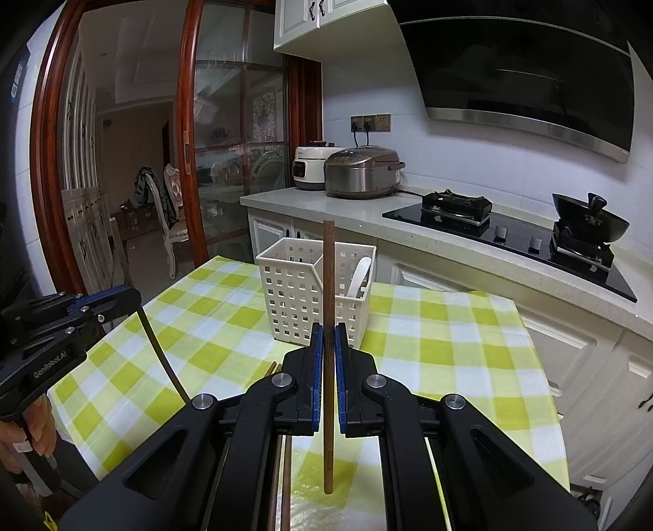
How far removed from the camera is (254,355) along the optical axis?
36.2 centimetres

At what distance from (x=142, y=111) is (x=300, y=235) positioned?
5180mm

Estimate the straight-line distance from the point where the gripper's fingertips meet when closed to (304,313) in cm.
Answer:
22.2

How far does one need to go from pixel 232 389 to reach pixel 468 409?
12.56 inches

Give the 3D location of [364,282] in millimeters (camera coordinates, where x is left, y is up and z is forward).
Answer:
(-50, -17, 355)

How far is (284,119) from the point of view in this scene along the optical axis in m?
1.360

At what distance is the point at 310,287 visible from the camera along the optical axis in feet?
1.059

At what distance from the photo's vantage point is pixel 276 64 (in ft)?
3.732

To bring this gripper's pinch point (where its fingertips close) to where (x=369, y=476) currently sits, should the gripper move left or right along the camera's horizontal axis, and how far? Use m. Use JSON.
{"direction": "right", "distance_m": 0.042}

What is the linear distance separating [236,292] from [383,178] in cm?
74.5

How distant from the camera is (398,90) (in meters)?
0.978

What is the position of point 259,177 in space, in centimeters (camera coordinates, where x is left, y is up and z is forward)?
(41.2, 55.5, 140.2)

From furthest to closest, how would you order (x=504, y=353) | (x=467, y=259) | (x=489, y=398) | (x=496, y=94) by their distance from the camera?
(x=496, y=94)
(x=467, y=259)
(x=504, y=353)
(x=489, y=398)

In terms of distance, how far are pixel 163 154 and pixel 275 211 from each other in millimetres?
5130

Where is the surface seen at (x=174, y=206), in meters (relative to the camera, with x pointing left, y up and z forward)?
(1.830, 0.764, 2.537)

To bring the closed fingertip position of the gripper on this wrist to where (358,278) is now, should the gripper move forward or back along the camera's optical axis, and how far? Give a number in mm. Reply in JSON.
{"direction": "forward", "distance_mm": 224}

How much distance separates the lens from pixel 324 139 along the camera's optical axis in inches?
55.83

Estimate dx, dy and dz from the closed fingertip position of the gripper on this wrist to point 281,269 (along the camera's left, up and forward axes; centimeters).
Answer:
(6.2, 3.8, 19.7)

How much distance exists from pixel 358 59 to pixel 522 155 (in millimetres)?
990

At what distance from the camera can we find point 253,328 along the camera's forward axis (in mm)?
423

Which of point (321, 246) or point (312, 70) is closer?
point (321, 246)

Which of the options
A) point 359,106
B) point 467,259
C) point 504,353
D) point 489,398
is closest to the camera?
point 489,398

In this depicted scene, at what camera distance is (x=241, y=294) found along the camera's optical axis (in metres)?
0.523

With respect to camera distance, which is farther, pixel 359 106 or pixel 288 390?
pixel 359 106

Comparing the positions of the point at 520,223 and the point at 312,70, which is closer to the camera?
the point at 520,223

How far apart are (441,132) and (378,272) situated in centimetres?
74.8

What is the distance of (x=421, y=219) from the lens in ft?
2.229
